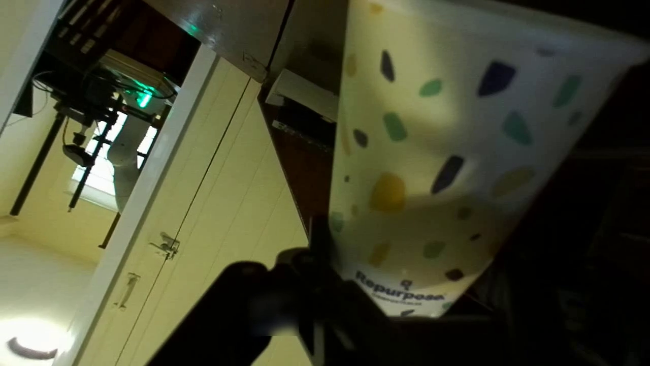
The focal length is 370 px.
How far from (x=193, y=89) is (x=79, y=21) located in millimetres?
827

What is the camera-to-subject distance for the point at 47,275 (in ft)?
11.461

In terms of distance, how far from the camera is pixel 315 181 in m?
0.553

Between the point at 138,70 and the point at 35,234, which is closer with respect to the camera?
the point at 138,70

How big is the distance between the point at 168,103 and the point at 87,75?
1.210 feet

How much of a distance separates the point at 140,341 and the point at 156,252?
23.3 cm

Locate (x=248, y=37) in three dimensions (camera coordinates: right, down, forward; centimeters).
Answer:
(-8.1, -14.9, 37.7)

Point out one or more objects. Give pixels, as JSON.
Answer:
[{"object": "cup", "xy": [432, 152]}]

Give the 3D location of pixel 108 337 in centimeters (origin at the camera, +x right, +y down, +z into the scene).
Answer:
(-55.0, 38.3, 93.6)

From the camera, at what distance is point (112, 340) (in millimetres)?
938

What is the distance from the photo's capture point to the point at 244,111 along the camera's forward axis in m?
0.975

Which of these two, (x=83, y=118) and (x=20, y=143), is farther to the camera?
(x=20, y=143)

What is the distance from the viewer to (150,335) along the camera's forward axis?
95.7 centimetres

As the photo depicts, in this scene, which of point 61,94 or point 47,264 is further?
point 47,264

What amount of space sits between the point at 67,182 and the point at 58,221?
1.398 feet

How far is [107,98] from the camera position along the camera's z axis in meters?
1.803

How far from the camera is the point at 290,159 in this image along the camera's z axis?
0.555 m

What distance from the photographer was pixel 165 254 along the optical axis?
3.127 ft
